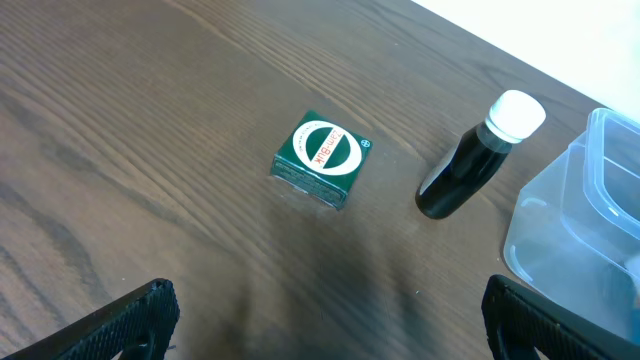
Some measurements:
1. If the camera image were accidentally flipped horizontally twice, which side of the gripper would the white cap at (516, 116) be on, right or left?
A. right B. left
A
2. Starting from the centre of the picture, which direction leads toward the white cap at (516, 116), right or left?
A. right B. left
A
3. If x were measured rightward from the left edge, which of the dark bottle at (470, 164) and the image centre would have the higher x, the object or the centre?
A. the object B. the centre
A
